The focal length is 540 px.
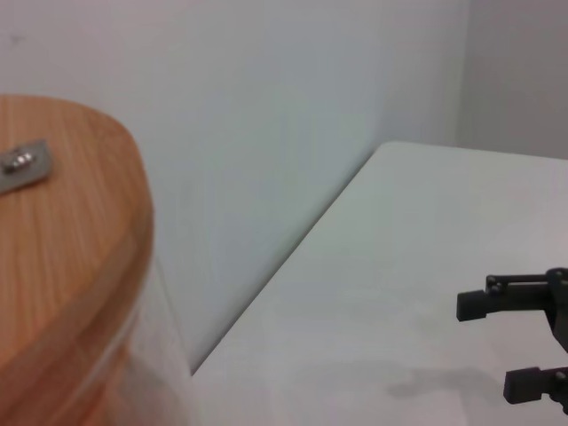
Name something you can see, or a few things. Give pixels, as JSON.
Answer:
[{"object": "wooden lid", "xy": [63, 239]}]

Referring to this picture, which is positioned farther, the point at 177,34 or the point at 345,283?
the point at 345,283

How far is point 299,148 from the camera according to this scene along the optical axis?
1.801 ft

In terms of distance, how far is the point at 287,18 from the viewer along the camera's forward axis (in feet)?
1.586

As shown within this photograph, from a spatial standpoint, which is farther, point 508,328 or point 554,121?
point 554,121

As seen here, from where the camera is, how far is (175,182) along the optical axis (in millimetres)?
391

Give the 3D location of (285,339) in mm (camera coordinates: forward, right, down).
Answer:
(458, 6, 105)

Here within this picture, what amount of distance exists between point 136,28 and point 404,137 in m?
0.577

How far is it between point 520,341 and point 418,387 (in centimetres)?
9.7

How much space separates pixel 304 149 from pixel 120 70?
0.867ft

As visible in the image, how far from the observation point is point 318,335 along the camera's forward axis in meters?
0.458

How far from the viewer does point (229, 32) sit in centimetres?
41.3

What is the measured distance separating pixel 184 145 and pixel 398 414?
0.245 m

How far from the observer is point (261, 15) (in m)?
0.446

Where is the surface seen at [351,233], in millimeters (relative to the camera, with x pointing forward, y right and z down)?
(582, 79, 20)

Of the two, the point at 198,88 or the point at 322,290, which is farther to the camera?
the point at 322,290

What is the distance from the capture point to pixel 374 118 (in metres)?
0.718

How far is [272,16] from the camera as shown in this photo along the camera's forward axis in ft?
1.514
